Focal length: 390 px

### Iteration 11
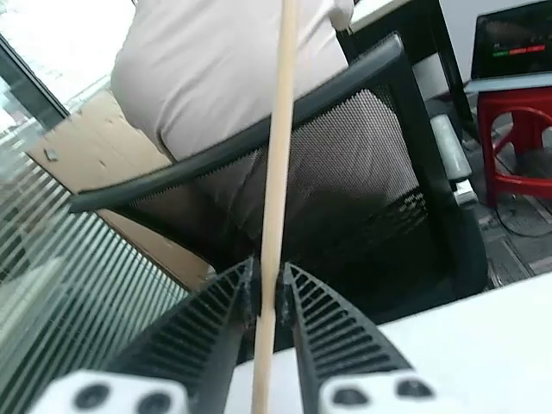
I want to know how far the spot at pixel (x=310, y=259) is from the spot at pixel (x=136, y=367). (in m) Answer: about 0.564 m
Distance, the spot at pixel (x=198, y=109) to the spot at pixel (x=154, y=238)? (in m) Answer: about 0.590 m

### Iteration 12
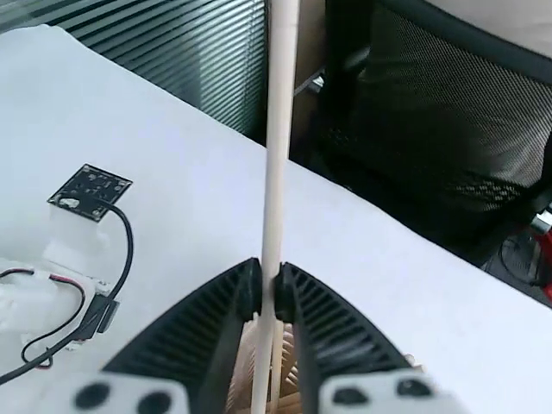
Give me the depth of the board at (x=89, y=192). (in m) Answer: about 0.261 m

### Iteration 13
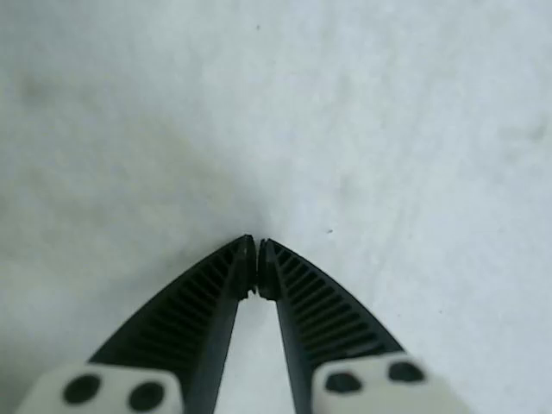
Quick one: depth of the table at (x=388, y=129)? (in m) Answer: about 0.134 m
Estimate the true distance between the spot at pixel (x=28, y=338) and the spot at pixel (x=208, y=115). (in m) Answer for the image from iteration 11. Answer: about 0.586 m
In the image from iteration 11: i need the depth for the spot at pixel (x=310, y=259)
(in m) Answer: about 0.639 m
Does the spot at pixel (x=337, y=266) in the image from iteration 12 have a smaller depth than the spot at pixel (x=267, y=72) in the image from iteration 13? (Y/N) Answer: N
